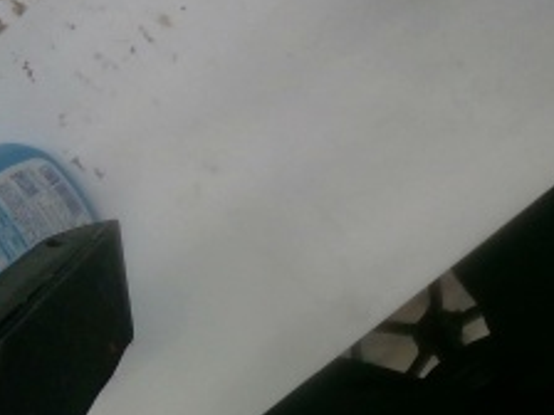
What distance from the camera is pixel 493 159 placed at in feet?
0.824

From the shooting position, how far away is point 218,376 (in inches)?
10.64

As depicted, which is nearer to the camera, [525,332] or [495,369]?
[525,332]

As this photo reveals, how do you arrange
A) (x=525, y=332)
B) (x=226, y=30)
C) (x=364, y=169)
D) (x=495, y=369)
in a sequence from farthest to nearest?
(x=495, y=369)
(x=525, y=332)
(x=364, y=169)
(x=226, y=30)

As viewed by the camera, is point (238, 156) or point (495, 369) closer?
point (238, 156)

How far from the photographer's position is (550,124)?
0.250 m

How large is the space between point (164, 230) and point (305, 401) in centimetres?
25.3

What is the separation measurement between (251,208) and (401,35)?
0.103 m

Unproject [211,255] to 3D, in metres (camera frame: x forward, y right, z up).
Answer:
(0.254, -0.030, -0.023)

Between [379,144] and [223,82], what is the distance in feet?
0.247

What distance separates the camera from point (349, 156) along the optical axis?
246 millimetres

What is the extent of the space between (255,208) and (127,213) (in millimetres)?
57

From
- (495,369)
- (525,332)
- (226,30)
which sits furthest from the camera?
(495,369)

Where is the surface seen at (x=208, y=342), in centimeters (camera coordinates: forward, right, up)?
(26.5, -3.3, -6.6)

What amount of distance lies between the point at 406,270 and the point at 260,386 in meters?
0.094

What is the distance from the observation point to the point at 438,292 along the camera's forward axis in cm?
86.2

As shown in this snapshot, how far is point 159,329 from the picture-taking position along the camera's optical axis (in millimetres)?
262

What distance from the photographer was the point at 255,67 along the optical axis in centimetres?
23.3

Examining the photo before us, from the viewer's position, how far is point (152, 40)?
22.7cm

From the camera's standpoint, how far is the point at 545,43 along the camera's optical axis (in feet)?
0.788

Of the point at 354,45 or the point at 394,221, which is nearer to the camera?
the point at 354,45

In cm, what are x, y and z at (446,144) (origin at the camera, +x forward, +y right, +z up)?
(24.8, 8.0, 3.0)

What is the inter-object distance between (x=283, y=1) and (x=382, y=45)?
0.154ft
